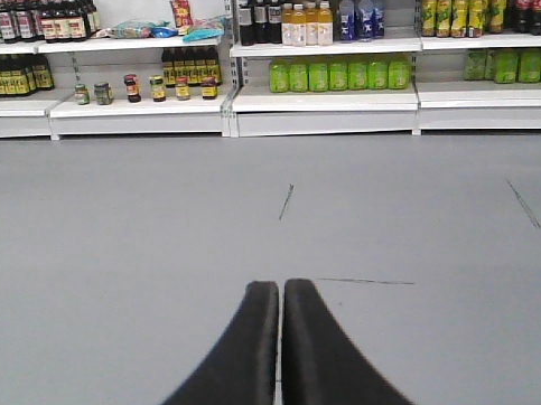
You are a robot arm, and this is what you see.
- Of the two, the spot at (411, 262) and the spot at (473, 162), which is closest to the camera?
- The spot at (411, 262)
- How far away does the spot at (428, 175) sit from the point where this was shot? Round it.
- 7 feet
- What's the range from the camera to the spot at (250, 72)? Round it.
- 10 feet
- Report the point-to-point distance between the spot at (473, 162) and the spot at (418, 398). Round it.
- 4 feet
